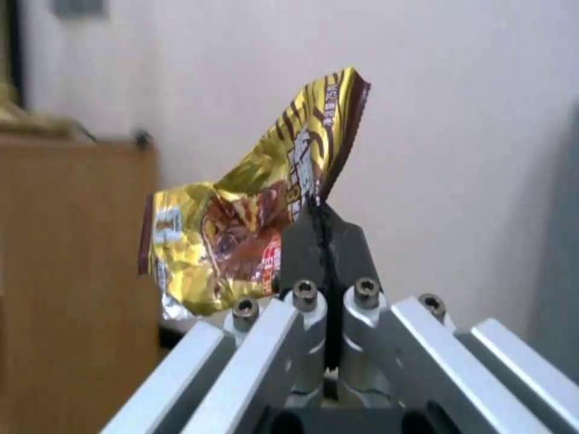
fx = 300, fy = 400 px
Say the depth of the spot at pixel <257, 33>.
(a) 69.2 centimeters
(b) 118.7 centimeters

a

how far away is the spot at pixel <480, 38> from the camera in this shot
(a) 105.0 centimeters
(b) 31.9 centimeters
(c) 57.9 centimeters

c

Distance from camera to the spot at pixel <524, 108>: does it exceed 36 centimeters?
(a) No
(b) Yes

b

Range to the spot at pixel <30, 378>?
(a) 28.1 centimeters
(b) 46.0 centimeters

b

